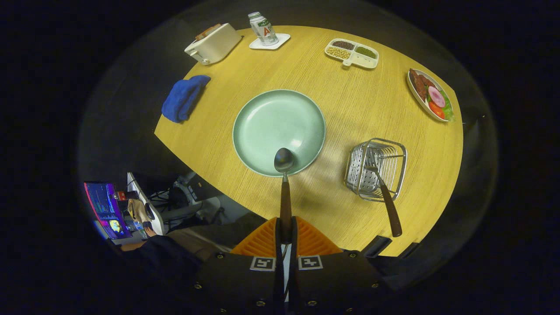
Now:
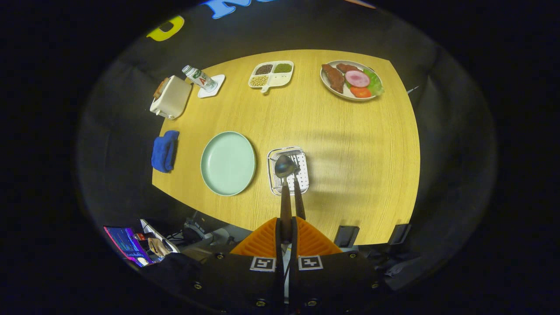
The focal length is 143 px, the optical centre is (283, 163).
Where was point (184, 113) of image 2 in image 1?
[224, 61]
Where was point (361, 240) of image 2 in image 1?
[383, 251]
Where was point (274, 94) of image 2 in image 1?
[356, 72]
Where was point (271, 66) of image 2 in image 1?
[352, 45]
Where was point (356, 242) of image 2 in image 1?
[380, 253]
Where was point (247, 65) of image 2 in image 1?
[319, 34]
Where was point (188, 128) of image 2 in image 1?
[224, 77]
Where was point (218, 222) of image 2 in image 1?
[217, 191]
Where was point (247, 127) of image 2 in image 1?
[316, 94]
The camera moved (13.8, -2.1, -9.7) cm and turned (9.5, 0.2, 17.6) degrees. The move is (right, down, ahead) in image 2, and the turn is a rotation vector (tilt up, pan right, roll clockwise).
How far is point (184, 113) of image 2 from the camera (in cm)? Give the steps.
Same point in image 1: (224, 61)
Lens distortion: too large to triangulate
Depth ≈ 54.0 cm
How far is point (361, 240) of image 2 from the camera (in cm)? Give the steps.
Same point in image 1: (383, 251)
Lens distortion: too large to triangulate
Depth ≈ 29.7 cm
